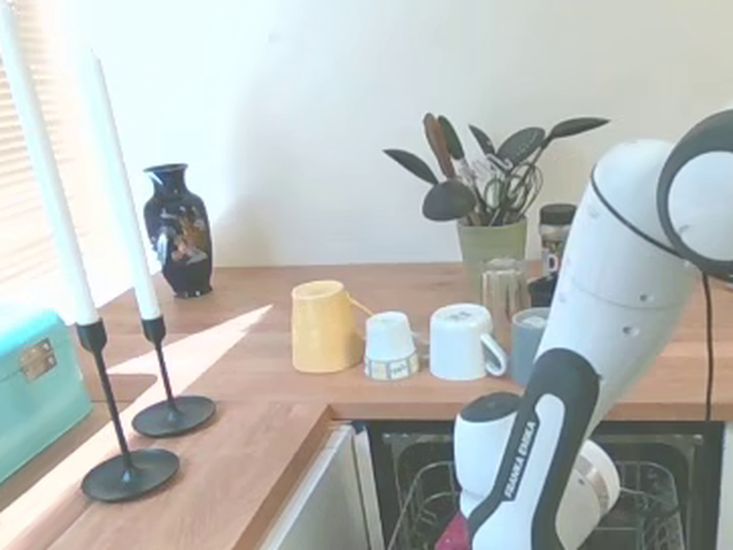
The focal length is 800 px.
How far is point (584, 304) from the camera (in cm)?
66.2
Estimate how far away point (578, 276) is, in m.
0.665
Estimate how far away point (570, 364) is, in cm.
65.7
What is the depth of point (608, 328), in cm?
65.4
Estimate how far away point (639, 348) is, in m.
0.658
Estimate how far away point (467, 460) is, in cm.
82.6
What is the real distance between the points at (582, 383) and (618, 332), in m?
0.051
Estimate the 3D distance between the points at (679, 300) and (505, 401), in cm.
24.0
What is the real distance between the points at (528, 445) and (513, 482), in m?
0.042
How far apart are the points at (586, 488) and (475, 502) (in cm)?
13.6
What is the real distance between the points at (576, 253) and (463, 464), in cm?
26.5
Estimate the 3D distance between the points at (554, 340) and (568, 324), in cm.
2.0
